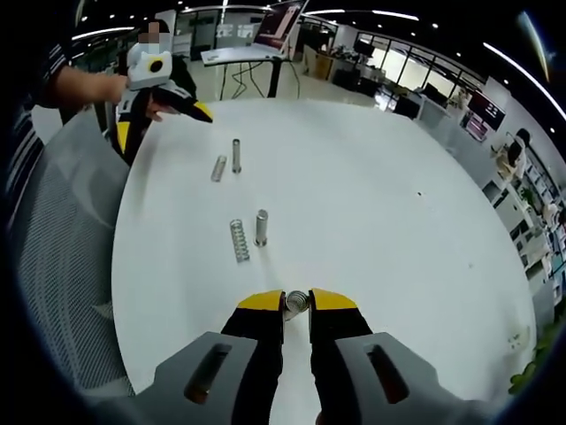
Operator: Range to the surface at column 260, row 273 in inches? No need to be exact.
Robot: About 8 inches
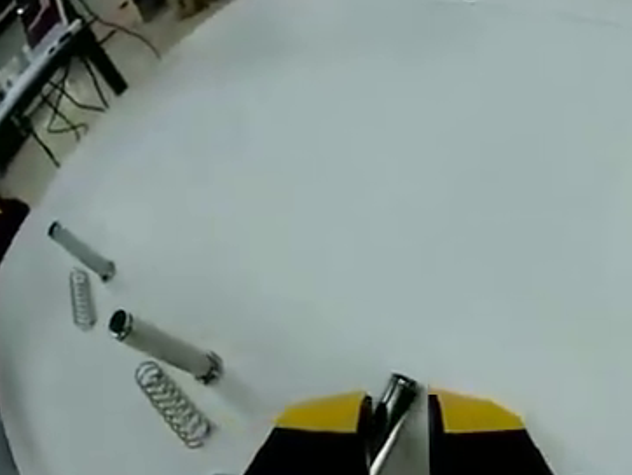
Operator: Range to the surface at column 479, row 241 in inches? No need to be exact.
Robot: About 6 inches
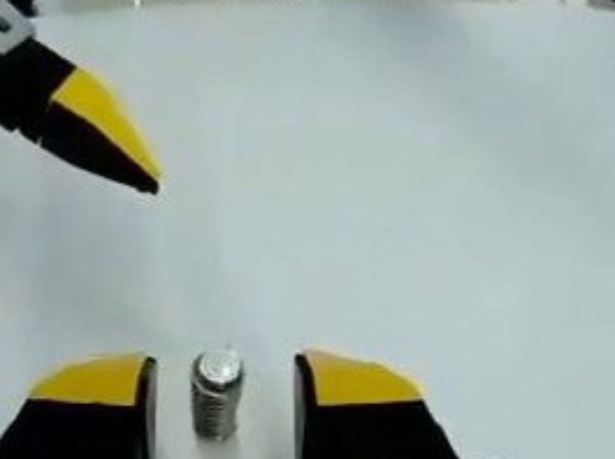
Operator: Range to the surface at column 82, row 40 in inches? No need to be exact.
Robot: About 14 inches
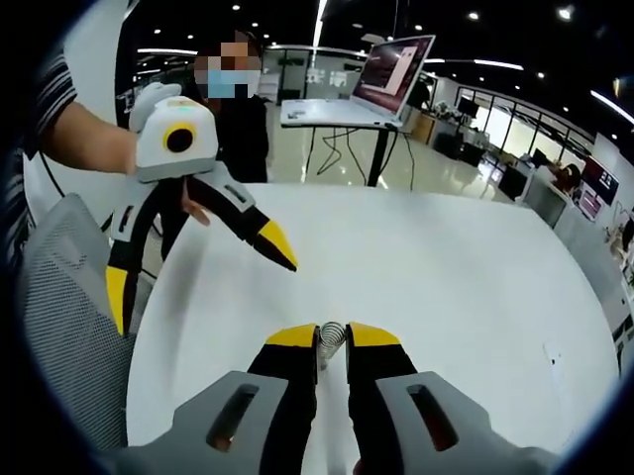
Operator: Range to the surface at column 408, row 212 in inches? No need to be exact.
Robot: About 16 inches
